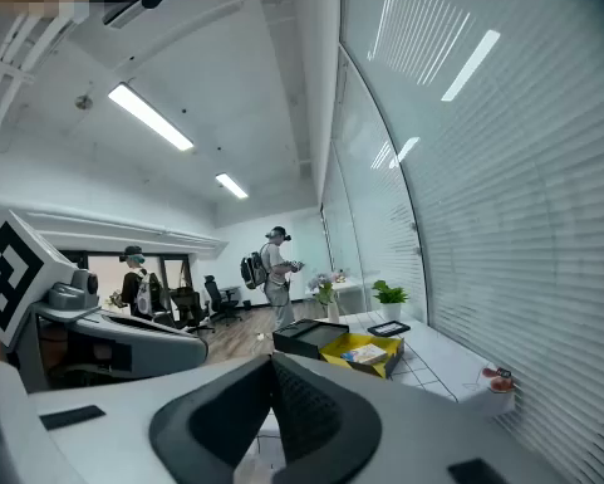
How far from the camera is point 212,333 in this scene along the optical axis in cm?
318.2

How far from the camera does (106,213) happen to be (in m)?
1.88

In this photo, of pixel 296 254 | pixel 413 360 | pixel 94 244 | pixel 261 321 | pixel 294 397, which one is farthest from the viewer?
pixel 296 254

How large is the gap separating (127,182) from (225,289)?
3.29 meters

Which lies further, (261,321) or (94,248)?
(261,321)

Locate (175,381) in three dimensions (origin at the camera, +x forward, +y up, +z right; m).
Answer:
(0.055, -0.058, -0.051)

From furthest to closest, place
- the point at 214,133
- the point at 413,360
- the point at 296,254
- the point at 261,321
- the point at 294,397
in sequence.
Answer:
1. the point at 296,254
2. the point at 261,321
3. the point at 214,133
4. the point at 413,360
5. the point at 294,397

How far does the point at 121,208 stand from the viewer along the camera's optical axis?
7.082 feet

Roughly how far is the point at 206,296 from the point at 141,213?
2473 mm

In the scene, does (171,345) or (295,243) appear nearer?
(171,345)

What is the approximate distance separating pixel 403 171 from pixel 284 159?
3633 millimetres

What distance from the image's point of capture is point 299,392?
72mm

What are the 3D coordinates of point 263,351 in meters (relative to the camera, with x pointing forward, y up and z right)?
(2.340, -1.522, -0.511)

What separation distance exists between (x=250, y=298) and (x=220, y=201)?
2882mm

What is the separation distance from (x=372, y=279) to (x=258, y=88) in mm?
2701

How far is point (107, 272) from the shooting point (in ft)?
6.77

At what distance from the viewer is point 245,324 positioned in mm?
3561

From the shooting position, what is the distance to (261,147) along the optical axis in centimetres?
346.5

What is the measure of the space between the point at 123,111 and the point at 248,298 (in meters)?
4.69

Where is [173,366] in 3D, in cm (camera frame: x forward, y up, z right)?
(9.1, -8.1, -8.2)

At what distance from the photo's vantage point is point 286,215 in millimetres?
4891

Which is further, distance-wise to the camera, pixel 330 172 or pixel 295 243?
pixel 295 243

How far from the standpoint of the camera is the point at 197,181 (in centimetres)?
377.8
